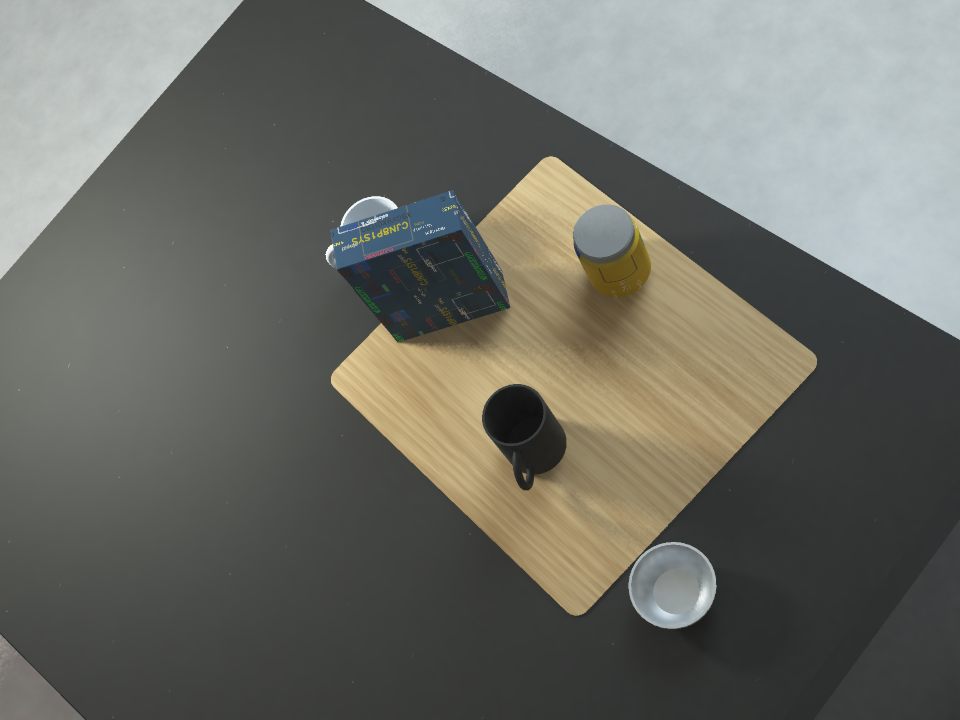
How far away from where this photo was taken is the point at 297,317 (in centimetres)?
201.8

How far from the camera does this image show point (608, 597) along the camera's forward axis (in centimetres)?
174.5

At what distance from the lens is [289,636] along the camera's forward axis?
1.840 m

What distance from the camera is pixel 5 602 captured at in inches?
77.72

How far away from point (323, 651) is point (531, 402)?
0.400 m

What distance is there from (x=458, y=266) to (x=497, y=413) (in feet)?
0.611

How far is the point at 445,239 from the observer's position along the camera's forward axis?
5.723ft

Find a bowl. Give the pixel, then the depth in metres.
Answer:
(672, 585), 1.725 metres

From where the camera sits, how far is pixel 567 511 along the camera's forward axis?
5.901 ft

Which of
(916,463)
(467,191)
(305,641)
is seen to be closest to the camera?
(916,463)

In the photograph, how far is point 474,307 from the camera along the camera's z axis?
190.8 cm

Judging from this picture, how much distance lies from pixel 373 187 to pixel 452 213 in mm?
348

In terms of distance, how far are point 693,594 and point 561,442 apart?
0.806ft

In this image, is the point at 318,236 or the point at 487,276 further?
the point at 318,236

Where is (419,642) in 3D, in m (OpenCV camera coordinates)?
(-0.073, 0.343, 1.789)

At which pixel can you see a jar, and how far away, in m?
(611, 250), 1.794 m

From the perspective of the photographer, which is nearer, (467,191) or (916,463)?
(916,463)

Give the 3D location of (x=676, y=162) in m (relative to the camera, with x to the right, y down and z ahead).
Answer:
(0.357, -0.359, 2.681)

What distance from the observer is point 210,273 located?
2.087 m
